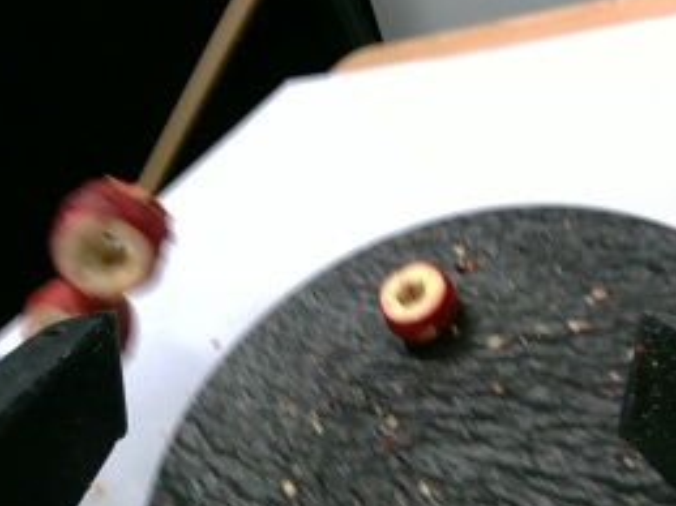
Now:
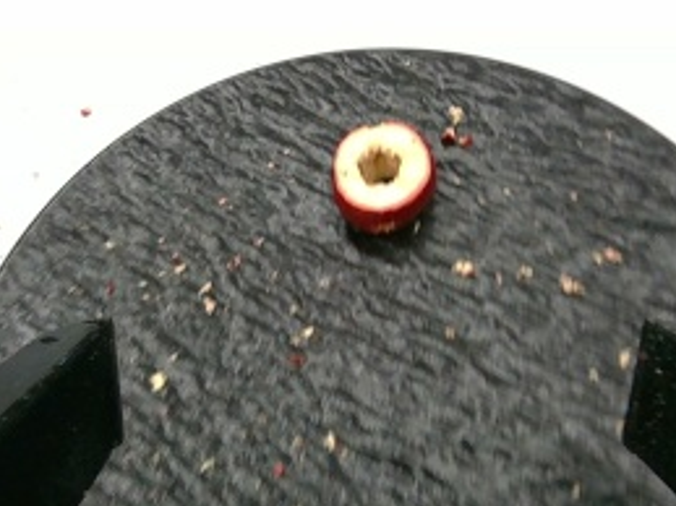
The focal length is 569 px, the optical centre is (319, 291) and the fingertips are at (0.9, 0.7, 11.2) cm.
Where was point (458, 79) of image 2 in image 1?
[455, 232]
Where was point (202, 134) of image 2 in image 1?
[294, 324]
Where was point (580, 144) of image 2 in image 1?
[550, 236]
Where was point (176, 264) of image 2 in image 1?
[290, 409]
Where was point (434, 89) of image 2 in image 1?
[442, 243]
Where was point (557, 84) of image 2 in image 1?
[522, 207]
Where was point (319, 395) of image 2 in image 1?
[410, 462]
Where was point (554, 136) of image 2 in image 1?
[531, 239]
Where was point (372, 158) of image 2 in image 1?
[405, 290]
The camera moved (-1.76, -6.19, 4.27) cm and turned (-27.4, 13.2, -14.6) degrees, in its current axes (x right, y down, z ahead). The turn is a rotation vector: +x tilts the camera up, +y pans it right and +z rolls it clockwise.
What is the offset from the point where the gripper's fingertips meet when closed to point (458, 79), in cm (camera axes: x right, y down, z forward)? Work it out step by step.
Match in image 1: (455, 232)
Lens distortion: small
Without the rotation = (455, 232) rotated by (27.4, -13.2, 14.6) degrees = (382, -46)
Parallax in y = -46 - 79 = -125 px
Pixels from centre = -46 - 291 = -337 px
Depth = (focal length · move down - pixels from centre · move ahead) / parallax = (569 · (-6.19) - (-337) · 4.27) / (-125) = (-3522.11 - (-1438.99)) / (-125) = -2083.12 / (-125) = 16.7 cm
Right of the camera = (x - centre x) · depth / focal length = (458 - 319) · 16.7 / 569 = 4.1 cm
Down from the camera = (y - centre y) · depth / focal length = (79 - 291) · 16.7 / 569 = -6.2 cm
Offset = (right, down, depth) - fingertips = (4.1, -6.2, 16.7) - (0.9, 0.7, 11.2) = (3.2, -6.9, 5.5) cm
Is that point where the fingertips would close? no
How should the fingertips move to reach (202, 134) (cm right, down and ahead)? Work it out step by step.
Match in image 1: (294, 324)
Lens distortion: small
Without the rotation = (294, 324) rotated by (27.4, -13.2, 14.6) degrees = (178, 6)
Parallax in y = 6 - 134 = -128 px
Pixels from centre = 6 - 291 = -285 px
Depth = (focal length · move down - pixels from centre · move ahead) / parallax = (569 · (-6.19) - (-285) · 4.27) / (-128) = (-3522.11 - (-1216.95)) / (-128) = -2305.16 / (-128) = 18.0 cm
Right of the camera = (x - centre x) · depth / focal length = (202 - 319) · 18.0 / 569 = -3.7 cm
Down from the camera = (y - centre y) · depth / focal length = (134 - 291) · 18.0 / 569 = -5.0 cm
Offset = (right, down, depth) - fingertips = (-3.7, -5.0, 18.0) - (0.9, 0.7, 11.2) = (-4.6, -5.7, 6.8) cm
Is that point where the fingertips would close? no
